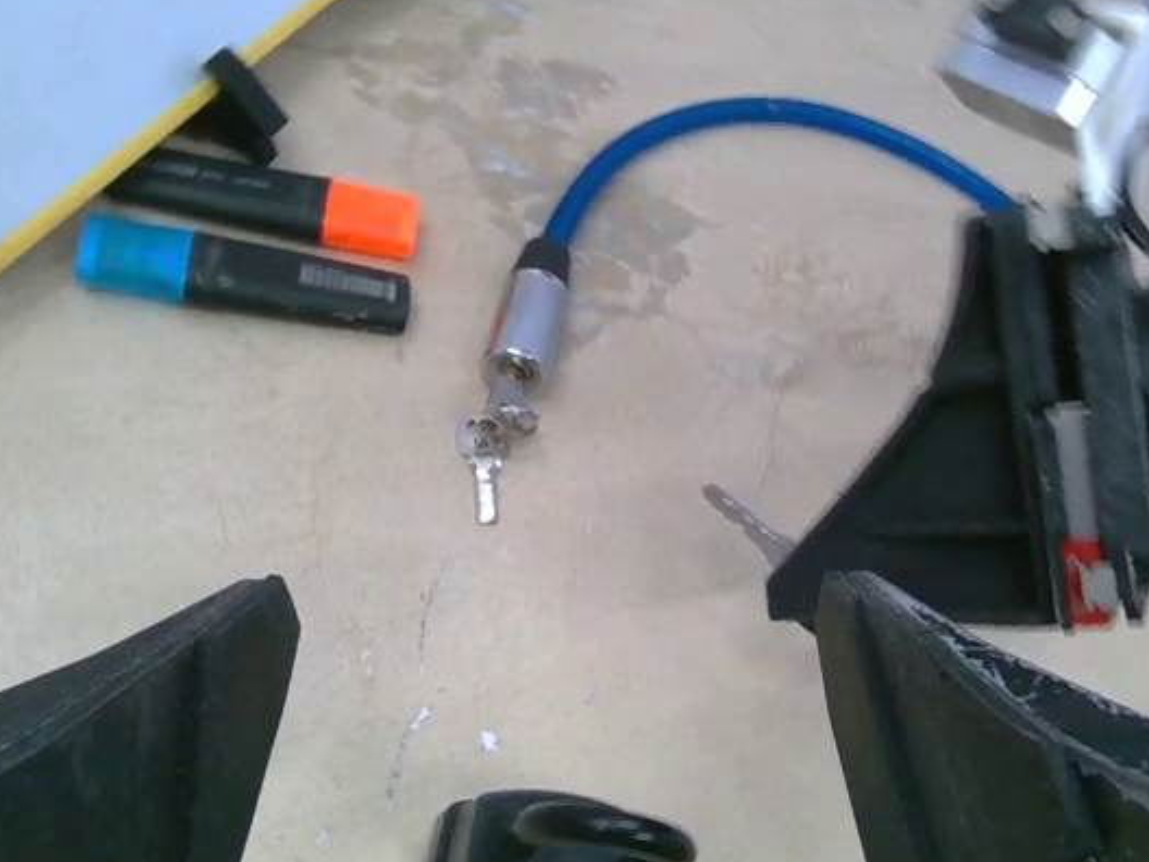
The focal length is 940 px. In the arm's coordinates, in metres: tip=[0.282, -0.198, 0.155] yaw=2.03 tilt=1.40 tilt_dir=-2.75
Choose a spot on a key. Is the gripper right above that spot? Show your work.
Key: pixel (482, 438)
Going straight down, the gripper lands at: (401, 781)
Gap right in the picture: about 0.014 m
Gap up in the picture: about 0.115 m
Picture right, in the arm's axes = (cos(yaw), sin(yaw)) = (cos(2.03), sin(2.03)) = (-0.443, 0.896)
Picture up, in the arm's axes = (-sin(yaw), cos(yaw)) = (-0.896, -0.443)
Move = gap right * picture right + gap up * picture up = 0.014 * (-0.443, 0.896) + 0.115 * (-0.896, -0.443) = (-0.109, -0.038) m
Goal = tip + move = (0.282, -0.198) + (-0.109, -0.038) = (0.173, -0.236) m
Length of the move = sqrt((-0.109)^2 + (-0.038)^2) = 0.115 m
Lined up (within 0.02 m)? 0.115 >= 0.02, so no
